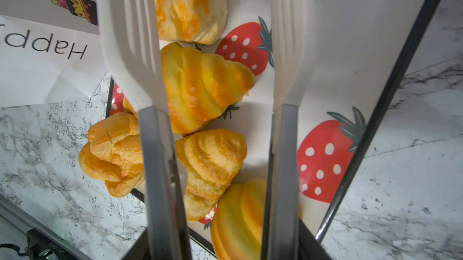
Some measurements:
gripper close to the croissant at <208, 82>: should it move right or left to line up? left
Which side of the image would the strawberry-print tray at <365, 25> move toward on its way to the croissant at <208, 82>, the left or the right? left
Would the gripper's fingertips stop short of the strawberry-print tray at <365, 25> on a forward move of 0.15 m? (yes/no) no
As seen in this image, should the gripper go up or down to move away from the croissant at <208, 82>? down
